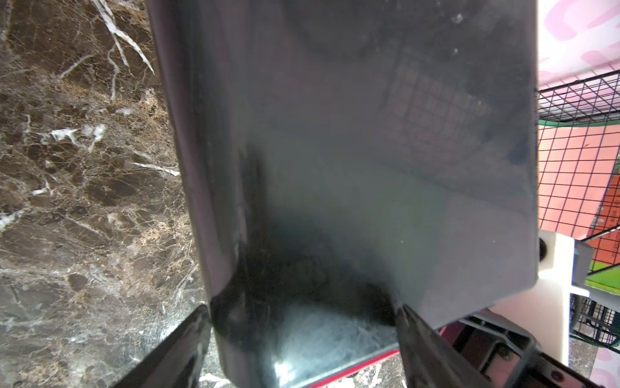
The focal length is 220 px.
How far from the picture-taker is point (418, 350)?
0.082 meters

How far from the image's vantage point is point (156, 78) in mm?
222

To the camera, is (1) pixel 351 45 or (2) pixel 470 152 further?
(2) pixel 470 152

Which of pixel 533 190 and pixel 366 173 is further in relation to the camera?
pixel 533 190

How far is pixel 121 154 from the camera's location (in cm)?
21.9

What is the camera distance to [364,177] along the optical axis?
0.304ft

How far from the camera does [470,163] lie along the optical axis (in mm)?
110

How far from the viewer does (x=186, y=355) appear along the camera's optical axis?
0.071 meters

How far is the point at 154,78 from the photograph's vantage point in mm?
221

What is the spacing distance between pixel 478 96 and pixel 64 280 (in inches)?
14.47

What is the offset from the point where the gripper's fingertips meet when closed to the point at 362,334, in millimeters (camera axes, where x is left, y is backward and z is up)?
(-26, -2, -8)

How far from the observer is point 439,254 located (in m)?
0.108

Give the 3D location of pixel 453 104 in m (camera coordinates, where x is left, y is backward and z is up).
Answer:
(-0.073, -0.105, 0.040)

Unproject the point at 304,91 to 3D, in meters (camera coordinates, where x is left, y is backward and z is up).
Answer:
(-0.001, -0.083, 0.037)

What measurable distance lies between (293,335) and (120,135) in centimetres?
24.6

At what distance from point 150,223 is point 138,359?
145 mm

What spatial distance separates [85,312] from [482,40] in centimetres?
38.3

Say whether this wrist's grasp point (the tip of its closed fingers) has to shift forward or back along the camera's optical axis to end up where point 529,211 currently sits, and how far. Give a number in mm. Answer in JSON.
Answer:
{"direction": "forward", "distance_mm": 31}

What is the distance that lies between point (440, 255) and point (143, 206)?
266 millimetres

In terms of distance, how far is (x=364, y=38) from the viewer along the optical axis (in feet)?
0.291

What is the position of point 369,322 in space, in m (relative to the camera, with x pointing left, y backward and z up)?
(-0.030, -0.098, -0.054)

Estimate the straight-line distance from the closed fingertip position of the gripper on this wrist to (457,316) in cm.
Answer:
8.4

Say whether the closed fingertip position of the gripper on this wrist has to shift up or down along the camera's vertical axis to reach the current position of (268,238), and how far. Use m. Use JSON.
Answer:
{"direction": "up", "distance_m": 0.035}

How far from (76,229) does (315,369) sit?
0.264 m
